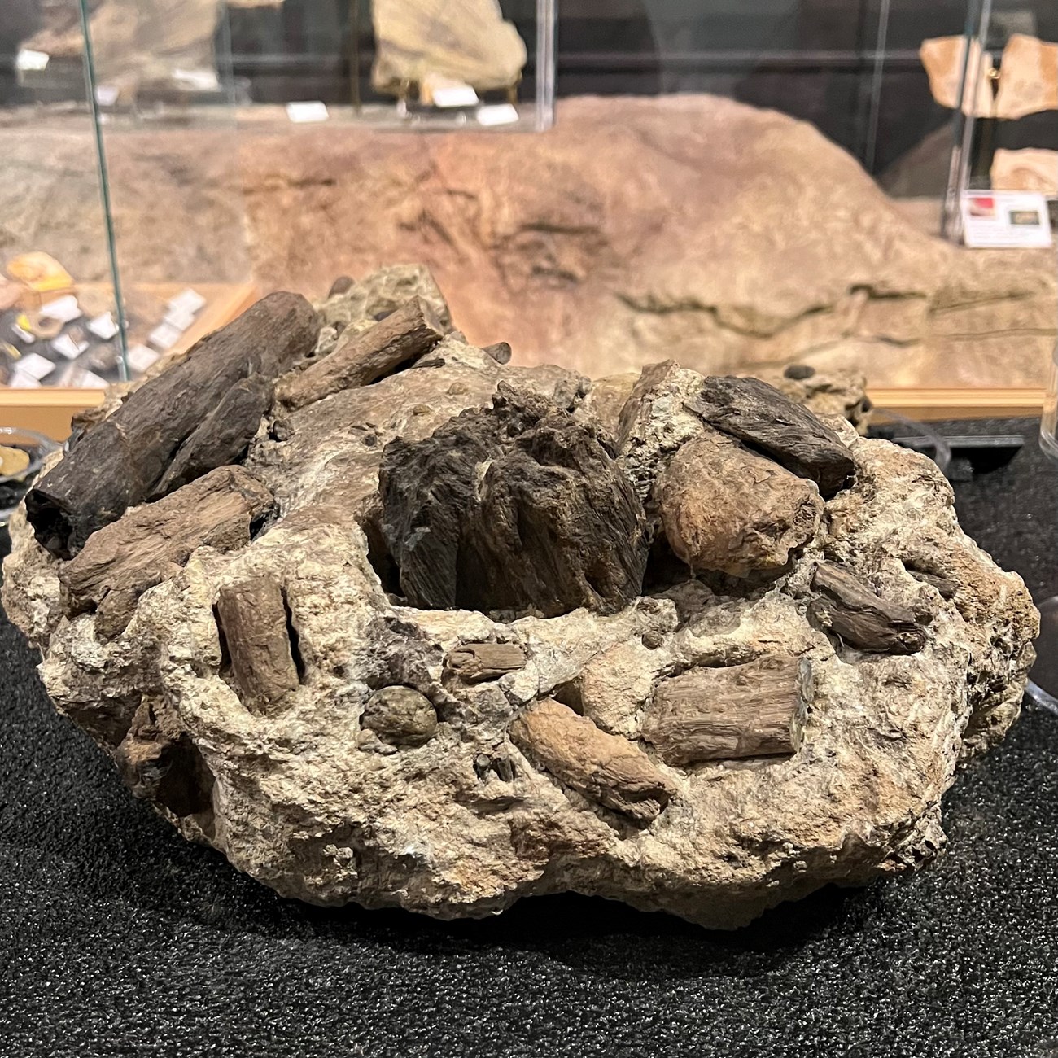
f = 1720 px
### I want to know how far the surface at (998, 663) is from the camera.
72.0 centimeters

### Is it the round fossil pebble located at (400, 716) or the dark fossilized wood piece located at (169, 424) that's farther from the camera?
The dark fossilized wood piece

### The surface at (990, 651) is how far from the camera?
71.4 centimeters

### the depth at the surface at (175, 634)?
66.5 centimeters

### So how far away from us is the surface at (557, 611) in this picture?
71.3 centimeters

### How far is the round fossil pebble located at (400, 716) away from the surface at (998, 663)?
25.3 centimeters

